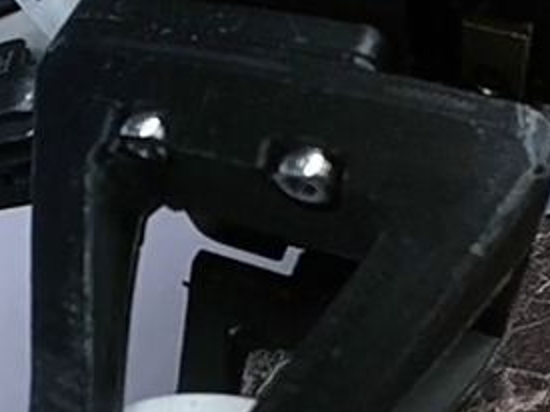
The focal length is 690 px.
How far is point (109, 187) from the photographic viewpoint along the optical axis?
83 millimetres

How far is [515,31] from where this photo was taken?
8.1 centimetres

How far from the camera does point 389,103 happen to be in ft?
0.233

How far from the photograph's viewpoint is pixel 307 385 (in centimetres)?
6.8

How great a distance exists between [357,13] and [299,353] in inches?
1.56

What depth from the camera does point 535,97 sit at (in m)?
0.093

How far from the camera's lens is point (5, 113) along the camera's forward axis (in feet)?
0.415

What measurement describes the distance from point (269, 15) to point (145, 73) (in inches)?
0.65

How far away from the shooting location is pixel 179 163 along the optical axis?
0.268 ft

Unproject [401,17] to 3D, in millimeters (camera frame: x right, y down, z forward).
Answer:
(15, -22, 77)

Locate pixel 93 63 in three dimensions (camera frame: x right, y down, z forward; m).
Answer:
(-0.023, -0.018, 0.084)

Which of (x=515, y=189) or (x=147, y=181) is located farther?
(x=147, y=181)

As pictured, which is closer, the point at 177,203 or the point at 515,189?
the point at 515,189

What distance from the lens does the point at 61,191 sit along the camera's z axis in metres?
0.082

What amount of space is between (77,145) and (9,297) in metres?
0.530

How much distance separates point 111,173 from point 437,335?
44 mm

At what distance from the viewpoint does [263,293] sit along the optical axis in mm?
140

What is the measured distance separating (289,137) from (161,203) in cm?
2.3

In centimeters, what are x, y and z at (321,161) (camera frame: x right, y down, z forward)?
(0.5, -0.5, 7.3)

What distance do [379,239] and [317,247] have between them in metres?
0.014
